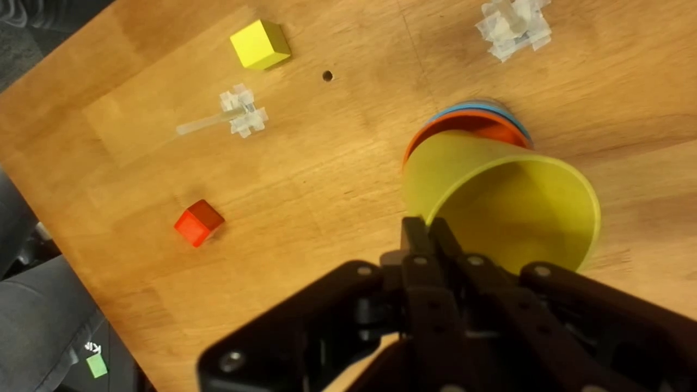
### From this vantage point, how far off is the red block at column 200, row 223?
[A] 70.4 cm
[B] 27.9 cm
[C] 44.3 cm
C

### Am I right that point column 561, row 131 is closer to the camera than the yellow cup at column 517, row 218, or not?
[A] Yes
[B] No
B

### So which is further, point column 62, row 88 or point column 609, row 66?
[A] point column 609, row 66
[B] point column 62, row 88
B

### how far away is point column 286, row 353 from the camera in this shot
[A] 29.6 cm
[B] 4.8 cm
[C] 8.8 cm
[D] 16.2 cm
C

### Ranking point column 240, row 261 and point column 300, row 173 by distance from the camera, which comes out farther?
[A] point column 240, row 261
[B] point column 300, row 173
A

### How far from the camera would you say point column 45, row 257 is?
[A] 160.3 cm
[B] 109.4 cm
A

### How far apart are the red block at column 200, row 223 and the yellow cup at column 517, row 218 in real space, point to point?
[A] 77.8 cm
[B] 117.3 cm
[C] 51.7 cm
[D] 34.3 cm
D

